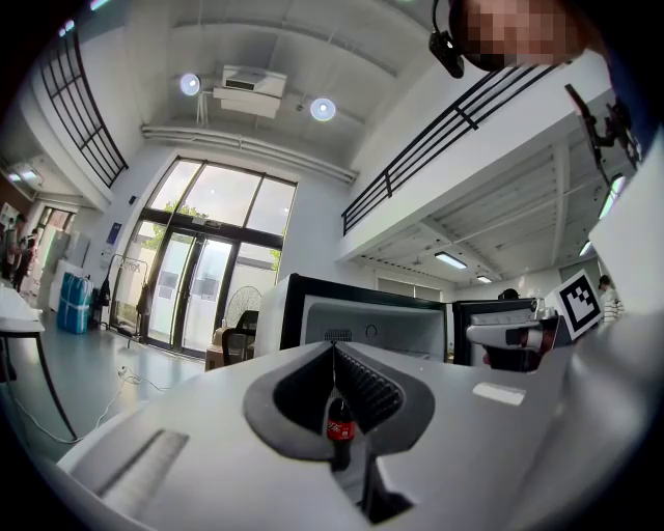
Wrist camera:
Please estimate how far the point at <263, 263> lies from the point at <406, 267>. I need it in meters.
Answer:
It's about 3.54m.
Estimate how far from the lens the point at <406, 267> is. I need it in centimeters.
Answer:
I'd estimate 396cm.
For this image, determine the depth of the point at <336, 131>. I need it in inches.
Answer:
About 134in from the camera.
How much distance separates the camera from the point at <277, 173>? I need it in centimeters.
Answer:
I'd say 369cm.
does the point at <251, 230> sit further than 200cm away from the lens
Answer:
Yes
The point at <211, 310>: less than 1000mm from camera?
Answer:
No
